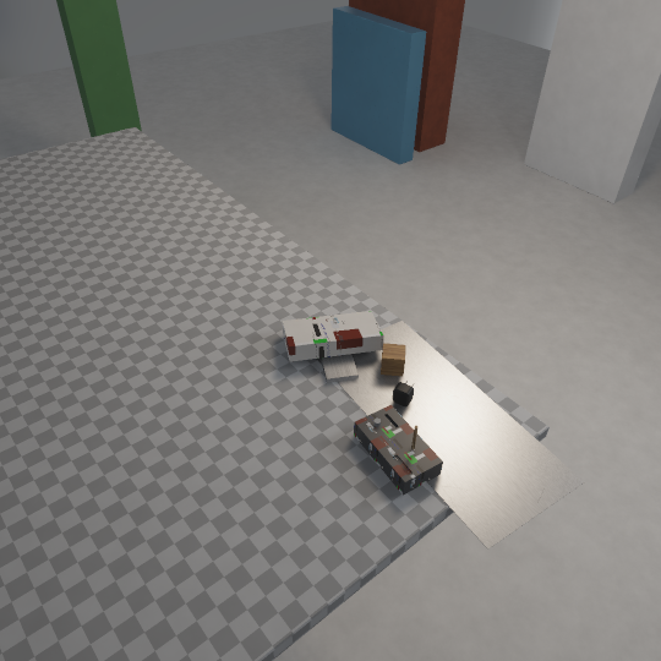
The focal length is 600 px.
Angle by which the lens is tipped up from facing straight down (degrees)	49 degrees
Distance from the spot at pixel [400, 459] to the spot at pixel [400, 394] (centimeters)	13.8cm
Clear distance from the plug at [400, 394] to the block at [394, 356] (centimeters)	3.2cm
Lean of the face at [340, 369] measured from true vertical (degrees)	90 degrees
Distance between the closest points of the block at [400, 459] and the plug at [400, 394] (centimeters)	3.2cm
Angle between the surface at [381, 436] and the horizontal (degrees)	0 degrees
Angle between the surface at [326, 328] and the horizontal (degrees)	10 degrees
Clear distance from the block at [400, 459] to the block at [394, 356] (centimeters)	10.0cm
